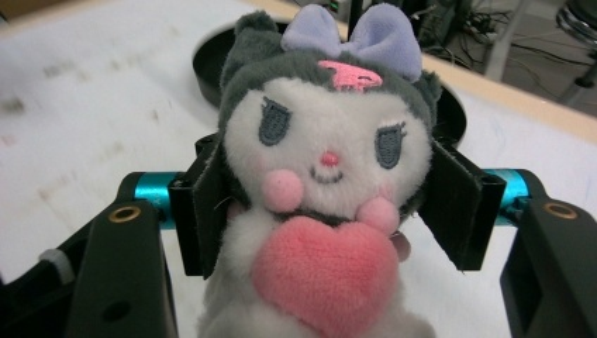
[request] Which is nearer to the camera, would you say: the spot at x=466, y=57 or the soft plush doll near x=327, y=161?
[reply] The soft plush doll near x=327, y=161
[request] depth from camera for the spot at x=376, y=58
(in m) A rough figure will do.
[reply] 0.09 m
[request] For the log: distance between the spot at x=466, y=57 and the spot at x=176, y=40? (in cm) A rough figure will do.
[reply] 163 cm
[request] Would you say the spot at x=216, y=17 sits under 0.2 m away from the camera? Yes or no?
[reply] No
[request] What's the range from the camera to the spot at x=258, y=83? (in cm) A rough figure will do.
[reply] 8 cm
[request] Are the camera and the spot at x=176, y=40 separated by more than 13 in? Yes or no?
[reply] Yes
